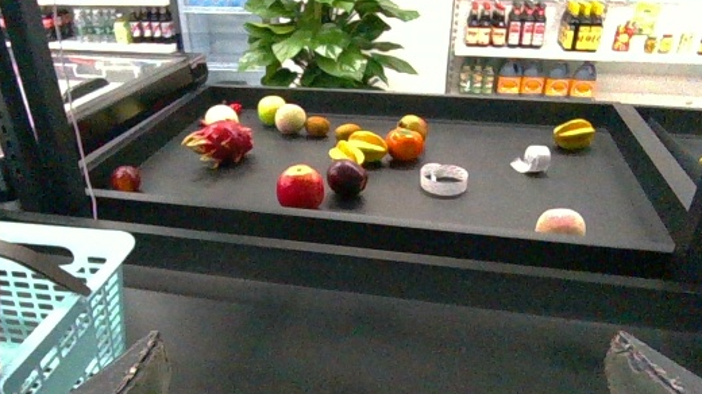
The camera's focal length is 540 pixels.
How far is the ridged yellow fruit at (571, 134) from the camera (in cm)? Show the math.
Physical size ≈ 9.3 cm
Edges: (554, 134), (594, 134)
Apparent size = 594 − 554 = 40 px
Distance from the camera = focal length × physical size ÷ apparent size = 540 × 9.3 ÷ 40 = 125.5 cm
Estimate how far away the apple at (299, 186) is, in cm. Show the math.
Physical size ≈ 9.2 cm
Edges: (277, 186), (323, 186)
Apparent size = 323 − 277 = 46 px
Distance from the camera = focal length × physical size ÷ apparent size = 540 × 9.2 ÷ 46 = 108.0 cm
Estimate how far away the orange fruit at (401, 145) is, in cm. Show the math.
Physical size ≈ 8.3 cm
Edges: (388, 145), (423, 145)
Apparent size = 423 − 388 = 35 px
Distance from the camera = focal length × physical size ÷ apparent size = 540 × 8.3 ÷ 35 = 128.1 cm
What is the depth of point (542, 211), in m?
1.059
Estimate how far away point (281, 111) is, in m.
1.458
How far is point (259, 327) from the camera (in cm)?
76.9
